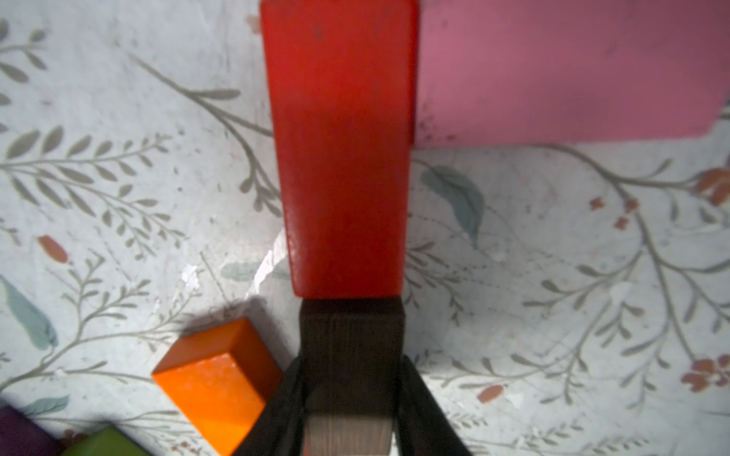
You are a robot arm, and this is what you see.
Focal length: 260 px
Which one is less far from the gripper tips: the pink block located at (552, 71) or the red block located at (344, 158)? Closer one's the red block.
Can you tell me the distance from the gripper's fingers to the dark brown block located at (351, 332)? About 1.3 inches straight-line.
